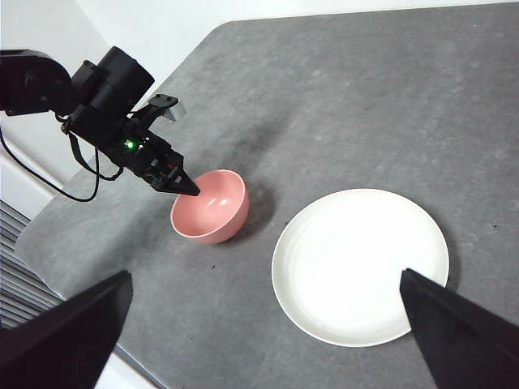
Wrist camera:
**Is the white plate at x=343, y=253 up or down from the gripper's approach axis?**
down

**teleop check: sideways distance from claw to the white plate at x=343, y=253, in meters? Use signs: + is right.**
0.096

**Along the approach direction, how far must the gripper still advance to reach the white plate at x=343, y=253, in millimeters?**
294

